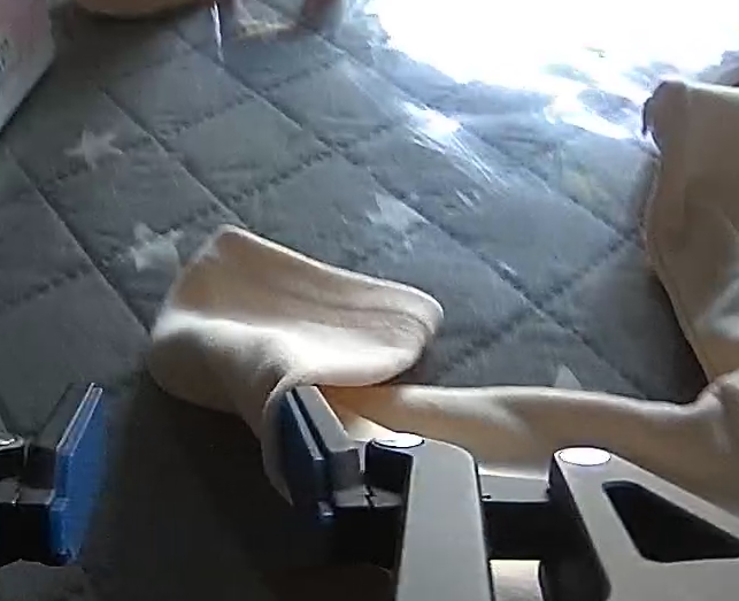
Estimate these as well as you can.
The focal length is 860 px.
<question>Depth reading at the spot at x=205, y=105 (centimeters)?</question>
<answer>36.4 centimeters</answer>
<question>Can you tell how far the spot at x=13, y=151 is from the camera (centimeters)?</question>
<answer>33.4 centimeters</answer>
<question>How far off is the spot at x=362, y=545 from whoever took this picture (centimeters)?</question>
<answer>9.8 centimeters</answer>
